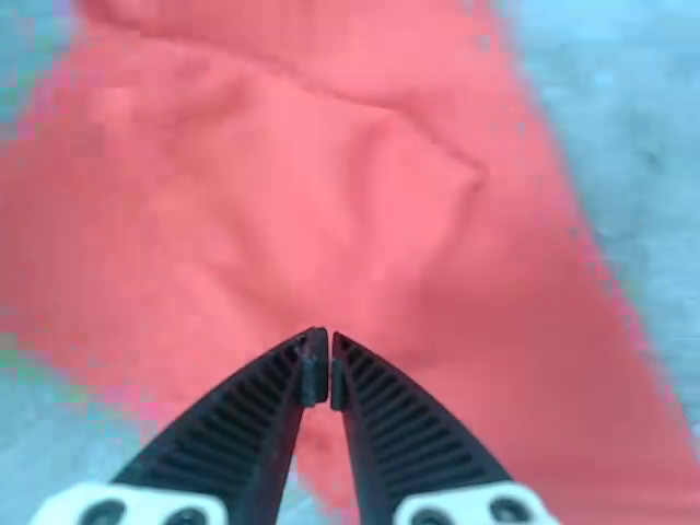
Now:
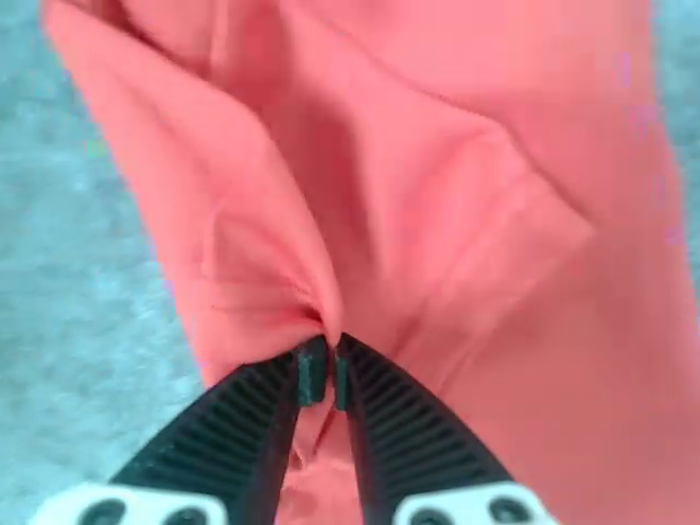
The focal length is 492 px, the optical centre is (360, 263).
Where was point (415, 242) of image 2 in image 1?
[369, 206]
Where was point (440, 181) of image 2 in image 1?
[381, 156]
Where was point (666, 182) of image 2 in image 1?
[547, 140]
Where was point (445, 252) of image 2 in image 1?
[393, 211]
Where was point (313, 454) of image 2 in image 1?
hidden
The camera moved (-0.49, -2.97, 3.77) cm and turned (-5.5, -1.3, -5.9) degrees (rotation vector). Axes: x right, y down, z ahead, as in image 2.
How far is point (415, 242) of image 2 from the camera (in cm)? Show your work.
In image 1: (369, 206)
Lens distortion: small
With the camera's turn undone = (369, 206) rotated by (5.5, 1.3, 5.9) degrees = (389, 159)
Shift in y = 159 − 242 = -83 px
Pixels from centre = 159 − 263 = -104 px
Depth = (focal length × move down − pixels from centre × move ahead) ÷ shift = (492 × (-2.97) − (-104) × 3.77) ÷ (-83) = (-1461.24 − (-392.08)) ÷ (-83) = -1069.16 ÷ (-83) = 12.9 cm
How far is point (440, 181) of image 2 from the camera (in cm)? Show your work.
In image 1: (381, 156)
Lens distortion: small
With the camera's turn undone = (381, 156) rotated by (5.5, 1.3, 5.9) degrees = (407, 109)
Shift in y = 109 − 181 = -72 px
Pixels from centre = 109 − 263 = -154 px
Depth = (focal length × move down − pixels from centre × move ahead) ÷ shift = (492 × (-2.97) − (-154) × 3.77) ÷ (-72) = (-1461.24 − (-580.58)) ÷ (-72) = -880.66 ÷ (-72) = 12.2 cm
